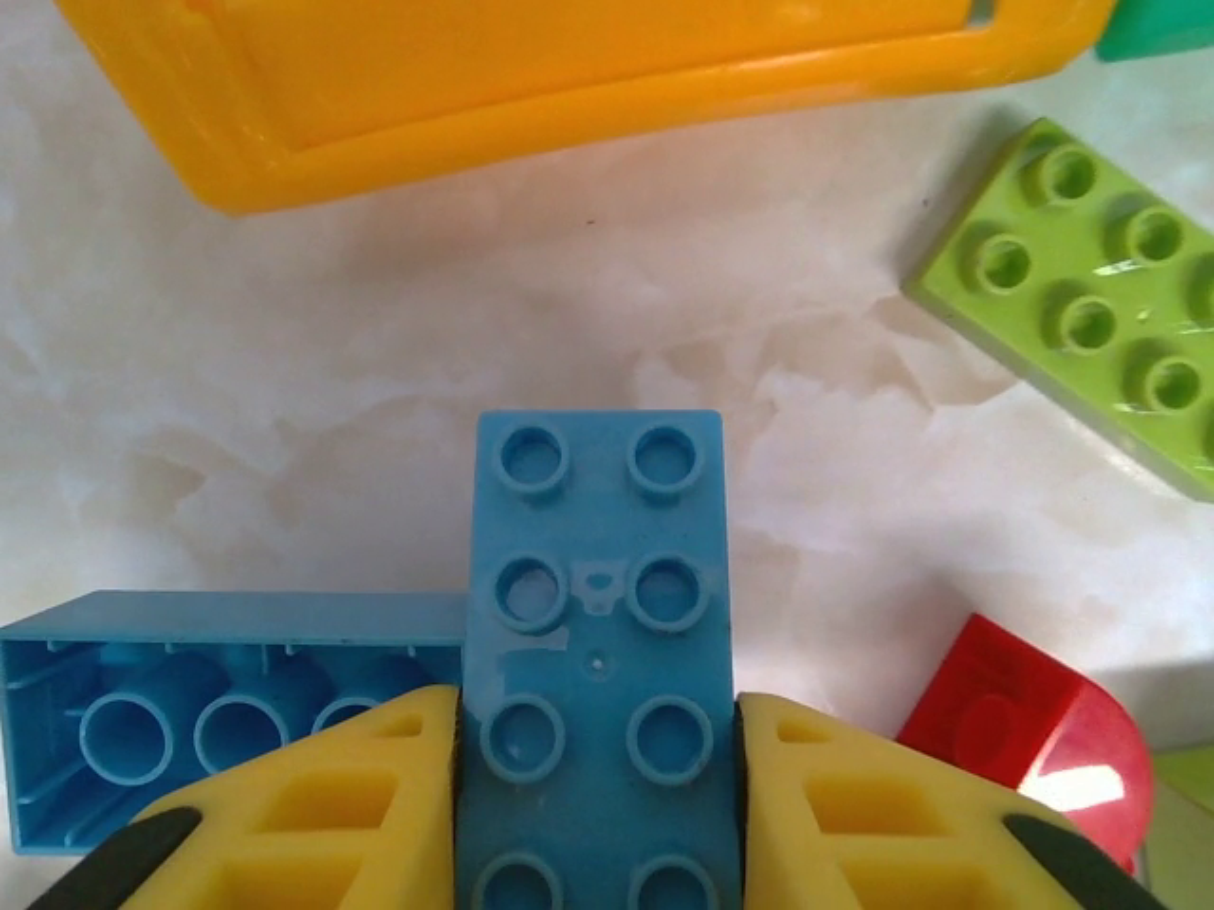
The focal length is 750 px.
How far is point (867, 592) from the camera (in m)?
0.131
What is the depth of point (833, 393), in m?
0.128
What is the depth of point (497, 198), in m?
0.128
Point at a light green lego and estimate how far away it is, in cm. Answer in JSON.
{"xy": [1076, 275], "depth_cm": 11.5}
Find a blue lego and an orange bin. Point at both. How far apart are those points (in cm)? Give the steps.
Blue lego: pixel (600, 795), depth ≈ 7.7 cm
Orange bin: pixel (279, 103), depth ≈ 9.0 cm
Gap in the image plane ≈ 8.7 cm
Depth gap = 9.0 - 7.7 = 1.3 cm
Total distance = sqrt(gap in the image plane^2 + depth gap^2) = sqrt(8.7^2 + 1.3^2) = 8.8 cm
